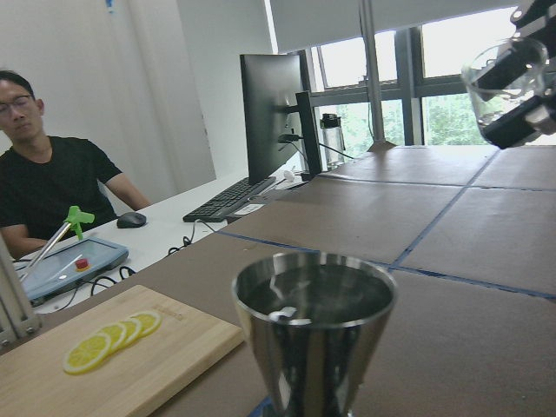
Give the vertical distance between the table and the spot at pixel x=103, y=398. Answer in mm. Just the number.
18
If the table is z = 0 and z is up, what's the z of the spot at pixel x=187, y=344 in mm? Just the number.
18
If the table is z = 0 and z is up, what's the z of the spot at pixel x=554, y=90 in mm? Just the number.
265
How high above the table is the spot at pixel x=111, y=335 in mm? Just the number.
29
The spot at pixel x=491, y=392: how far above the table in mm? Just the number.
0
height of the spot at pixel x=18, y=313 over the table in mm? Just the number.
42
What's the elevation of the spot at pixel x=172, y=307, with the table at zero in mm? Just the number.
17
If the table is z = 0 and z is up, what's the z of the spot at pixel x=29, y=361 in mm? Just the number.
19
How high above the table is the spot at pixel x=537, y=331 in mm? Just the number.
0
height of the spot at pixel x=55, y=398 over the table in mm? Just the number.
18
